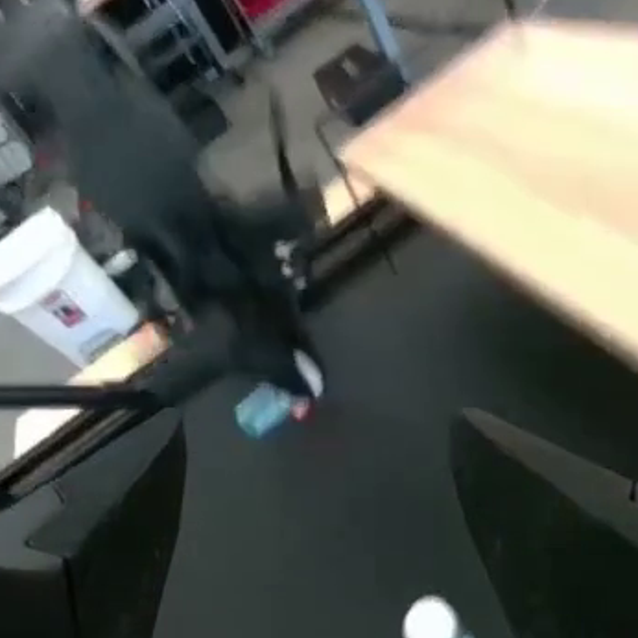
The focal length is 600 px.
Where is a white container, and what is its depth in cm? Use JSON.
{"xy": [32, 277], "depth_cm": 228.1}
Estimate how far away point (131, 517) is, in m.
0.074
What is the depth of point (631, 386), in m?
0.403
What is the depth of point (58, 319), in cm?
245.6
